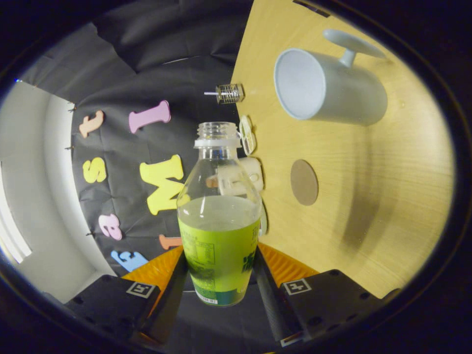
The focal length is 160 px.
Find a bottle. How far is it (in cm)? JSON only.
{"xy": [219, 202], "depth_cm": 9.8}
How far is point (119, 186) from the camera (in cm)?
91.2
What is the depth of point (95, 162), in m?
0.883
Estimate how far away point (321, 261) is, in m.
0.216
